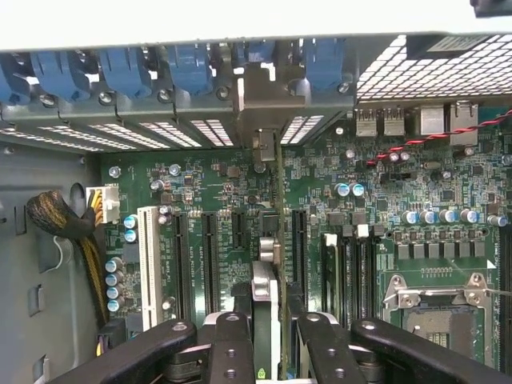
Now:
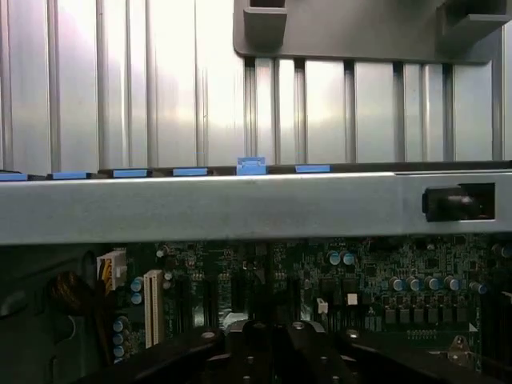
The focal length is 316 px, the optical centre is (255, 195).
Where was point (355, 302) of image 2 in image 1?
[366, 234]
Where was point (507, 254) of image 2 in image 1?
out of view
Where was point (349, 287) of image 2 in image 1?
[359, 221]
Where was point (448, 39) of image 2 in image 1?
out of view
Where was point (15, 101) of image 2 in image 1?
out of view
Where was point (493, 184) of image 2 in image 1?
moved
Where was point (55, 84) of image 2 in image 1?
hidden
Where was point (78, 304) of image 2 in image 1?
[63, 222]
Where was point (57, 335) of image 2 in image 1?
[42, 263]
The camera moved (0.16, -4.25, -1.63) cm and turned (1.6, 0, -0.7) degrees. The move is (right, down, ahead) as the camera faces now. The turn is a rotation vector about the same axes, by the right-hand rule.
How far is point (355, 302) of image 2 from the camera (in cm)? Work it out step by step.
In image 1: (366, 234)
Lens distortion: small
Corrected for the turn = (366, 234) rotated by (-1.6, 0, 0.7) degrees = (366, 244)
Disparity in y = 244 − 302 = -58 px
Pixels from centre = 244 − 195 = 49 px
Depth = (focal length × move down − pixels from centre × move ahead) / disparity = (316 × (-4.25) − 49 × (-1.63)) / (-58) = (-1343 − (-79.87)) / (-58) = -1263.13 / (-58) = 21.8 cm
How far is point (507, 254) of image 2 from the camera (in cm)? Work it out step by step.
In image 1: out of view, so can't triangulate
Depth ≈ 22.7 cm
